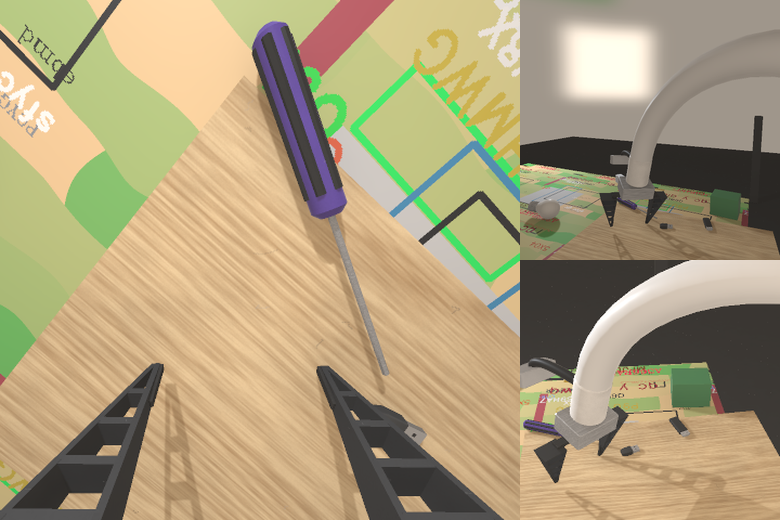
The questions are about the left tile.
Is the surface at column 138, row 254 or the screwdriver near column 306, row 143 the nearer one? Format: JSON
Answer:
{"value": "screwdriver near column 306, row 143"}
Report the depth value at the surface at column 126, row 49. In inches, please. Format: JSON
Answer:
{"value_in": 4}
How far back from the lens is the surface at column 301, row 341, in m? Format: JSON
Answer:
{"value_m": 0.14}
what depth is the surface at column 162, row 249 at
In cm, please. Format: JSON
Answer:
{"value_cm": 13}
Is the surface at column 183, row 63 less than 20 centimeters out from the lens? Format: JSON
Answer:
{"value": true}
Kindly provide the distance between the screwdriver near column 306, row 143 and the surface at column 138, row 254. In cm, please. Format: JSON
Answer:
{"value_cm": 10}
